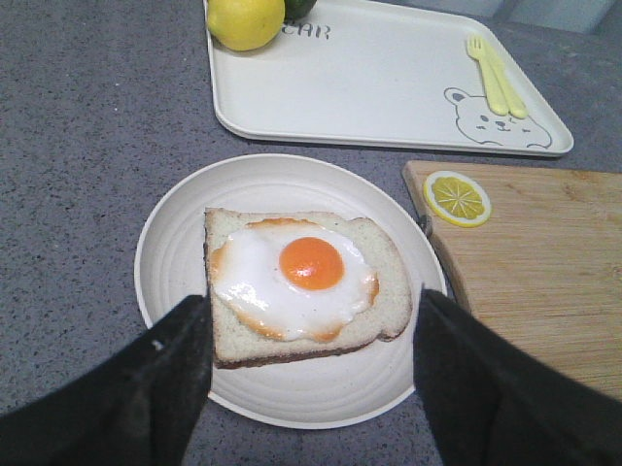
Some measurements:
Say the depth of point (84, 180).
About 0.337 meters from the camera.
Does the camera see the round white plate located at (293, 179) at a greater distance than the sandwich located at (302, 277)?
yes
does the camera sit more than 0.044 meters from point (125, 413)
yes
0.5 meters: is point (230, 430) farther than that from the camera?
no
